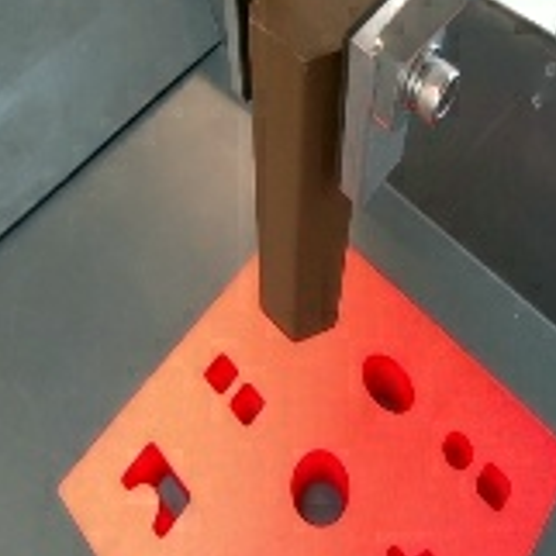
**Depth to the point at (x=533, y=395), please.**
Maybe 15.8 in.

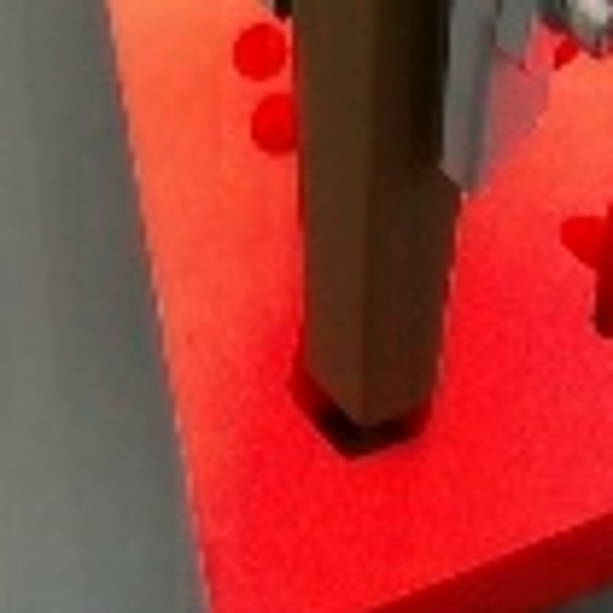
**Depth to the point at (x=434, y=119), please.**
Maybe 5.5 in.

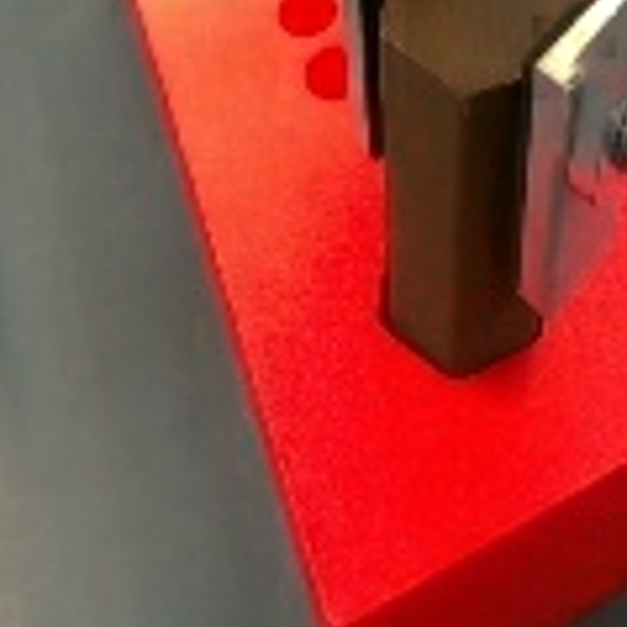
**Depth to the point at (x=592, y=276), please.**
Maybe 6.3 in.

